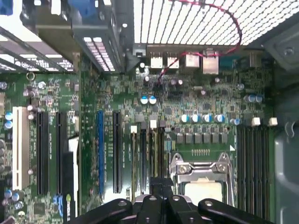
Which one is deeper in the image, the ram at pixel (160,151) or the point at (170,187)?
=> ram at pixel (160,151)
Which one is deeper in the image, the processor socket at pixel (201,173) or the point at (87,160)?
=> processor socket at pixel (201,173)
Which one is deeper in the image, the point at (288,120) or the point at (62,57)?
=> point at (288,120)
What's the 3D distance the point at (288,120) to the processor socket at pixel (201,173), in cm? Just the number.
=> 11.3
